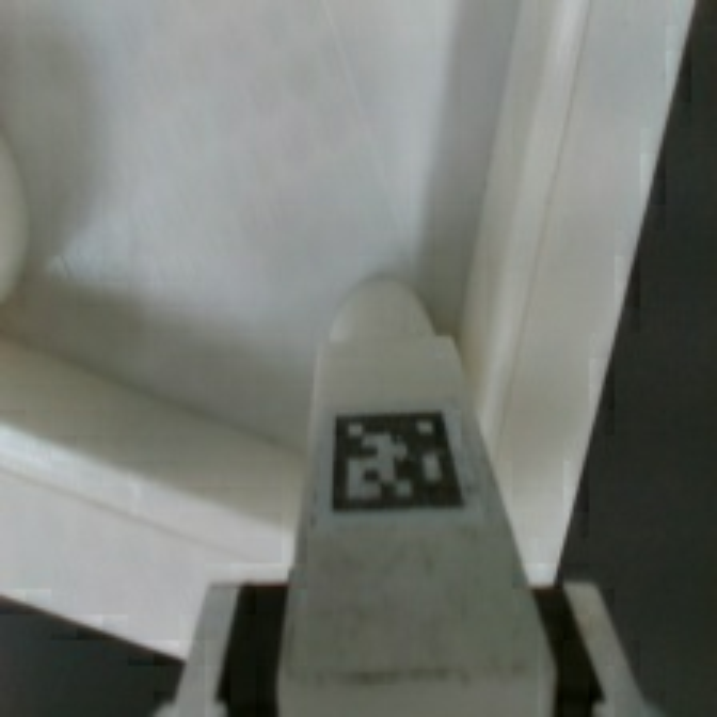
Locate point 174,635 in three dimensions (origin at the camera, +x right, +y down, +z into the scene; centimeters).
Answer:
(-4.9, 4.1, 13.2)

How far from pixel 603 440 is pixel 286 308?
0.096 meters

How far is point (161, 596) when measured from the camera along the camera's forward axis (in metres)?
0.130

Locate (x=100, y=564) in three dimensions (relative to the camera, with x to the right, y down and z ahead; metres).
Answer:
(-0.066, 0.030, 0.128)

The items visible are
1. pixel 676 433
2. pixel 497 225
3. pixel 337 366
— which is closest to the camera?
pixel 337 366

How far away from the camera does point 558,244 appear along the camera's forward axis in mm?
111

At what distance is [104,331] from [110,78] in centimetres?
3.9

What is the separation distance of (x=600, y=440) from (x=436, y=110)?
0.074 metres

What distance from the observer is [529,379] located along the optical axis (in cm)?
11.7

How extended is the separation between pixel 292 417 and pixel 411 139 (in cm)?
5.6

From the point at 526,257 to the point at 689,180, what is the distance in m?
0.060

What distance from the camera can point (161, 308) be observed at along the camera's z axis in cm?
14.2

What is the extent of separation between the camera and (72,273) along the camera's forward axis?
0.140 metres

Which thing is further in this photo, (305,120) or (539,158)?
(305,120)

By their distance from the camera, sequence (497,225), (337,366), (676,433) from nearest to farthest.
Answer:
(337,366)
(497,225)
(676,433)

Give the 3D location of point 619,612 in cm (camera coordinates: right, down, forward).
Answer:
(8.2, 4.7, 16.3)

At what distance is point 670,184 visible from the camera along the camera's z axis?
0.137 meters

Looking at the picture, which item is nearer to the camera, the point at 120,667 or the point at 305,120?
the point at 305,120

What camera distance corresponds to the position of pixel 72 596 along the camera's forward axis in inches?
5.11

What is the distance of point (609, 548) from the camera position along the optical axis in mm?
158

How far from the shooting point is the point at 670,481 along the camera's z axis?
0.154 meters

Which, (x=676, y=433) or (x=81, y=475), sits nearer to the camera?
(x=81, y=475)

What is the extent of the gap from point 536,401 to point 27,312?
0.137 m
